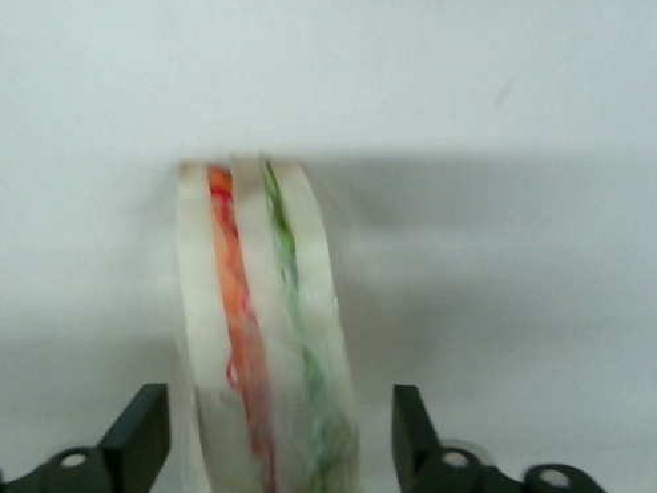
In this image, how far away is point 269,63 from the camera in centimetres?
18.8

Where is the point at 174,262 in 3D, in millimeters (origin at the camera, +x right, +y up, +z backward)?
(-61, -6, -204)

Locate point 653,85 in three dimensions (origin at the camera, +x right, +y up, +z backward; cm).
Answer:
(12.9, 6.4, -20.5)

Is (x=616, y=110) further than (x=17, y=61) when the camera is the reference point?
Yes

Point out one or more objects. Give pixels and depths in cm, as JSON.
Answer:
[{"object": "tray", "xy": [52, 72], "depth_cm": 18.1}, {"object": "sandwich", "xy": [266, 378], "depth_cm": 15.2}]

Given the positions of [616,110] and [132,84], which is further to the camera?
[616,110]

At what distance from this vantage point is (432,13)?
0.621 feet

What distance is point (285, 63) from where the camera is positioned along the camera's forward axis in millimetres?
189

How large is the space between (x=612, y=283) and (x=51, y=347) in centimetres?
24.0

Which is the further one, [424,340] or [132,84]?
[424,340]

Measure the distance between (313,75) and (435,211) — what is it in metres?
0.073

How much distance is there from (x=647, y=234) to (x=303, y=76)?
16.1 centimetres

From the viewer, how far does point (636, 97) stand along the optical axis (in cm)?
20.5

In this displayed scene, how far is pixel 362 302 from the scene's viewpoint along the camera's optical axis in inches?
8.59

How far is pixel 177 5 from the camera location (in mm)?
180

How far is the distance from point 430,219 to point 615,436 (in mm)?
146

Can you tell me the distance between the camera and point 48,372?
212 mm

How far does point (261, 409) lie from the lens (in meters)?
0.151
